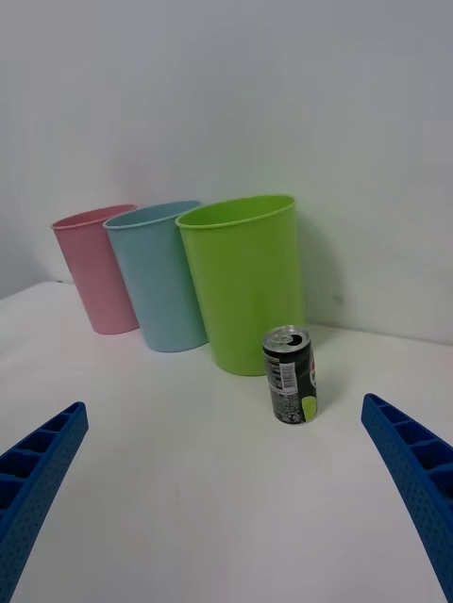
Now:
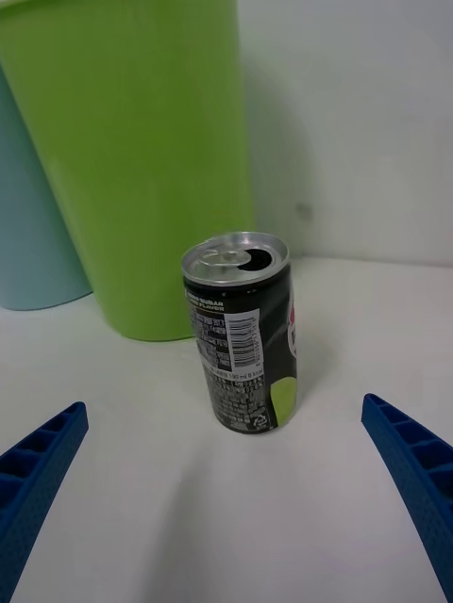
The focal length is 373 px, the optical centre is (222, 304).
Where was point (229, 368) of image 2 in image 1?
[281, 388]
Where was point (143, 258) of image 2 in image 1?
[241, 330]
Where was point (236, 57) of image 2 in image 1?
[293, 232]
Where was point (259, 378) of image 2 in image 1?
[295, 394]
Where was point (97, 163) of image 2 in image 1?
[223, 285]
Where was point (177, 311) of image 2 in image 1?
[257, 359]
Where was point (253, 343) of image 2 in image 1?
[292, 377]
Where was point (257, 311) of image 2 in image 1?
[293, 363]
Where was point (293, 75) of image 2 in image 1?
[329, 226]
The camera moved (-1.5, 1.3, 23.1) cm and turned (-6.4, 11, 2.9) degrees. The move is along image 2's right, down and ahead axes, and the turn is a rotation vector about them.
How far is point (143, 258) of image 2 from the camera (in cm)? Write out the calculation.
Same point in image 1: (241, 330)
Lens distortion: small
Without the rotation = (241, 330) rotated by (6.4, -11, -2.9) degrees = (169, 289)
Disparity in y = 289 - 258 = 31 px
Pixels from centre = 289 - 304 = -15 px
Depth = (focal length · move down - pixels from centre · move ahead) / disparity = (373 · 1.3 - (-15) · 23.1) / 31 = (484.9 - (-346.5)) / 31 = 831.4 / 31 = 26.8 cm
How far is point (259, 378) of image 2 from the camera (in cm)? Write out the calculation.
Same point in image 1: (295, 394)
Lens distortion: small
Without the rotation = (295, 394) rotated by (6.4, -11, -2.9) degrees = (225, 348)
Disparity in x = 225 - 259 = -34 px
Pixels from centre = 225 - 222 = 3 px
Depth = (focal length · move right - pixels from centre · move ahead) / disparity = (373 · (-1.5) - 3 · 23.1) / (-34) = (-559.5 - 69.3) / (-34) = -628.8 / (-34) = 18.5 cm
